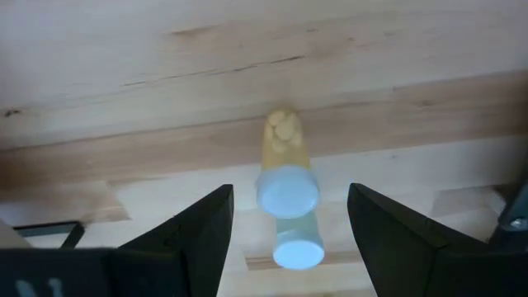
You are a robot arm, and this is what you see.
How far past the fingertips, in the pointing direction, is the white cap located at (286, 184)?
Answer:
about 1.0 centimeters
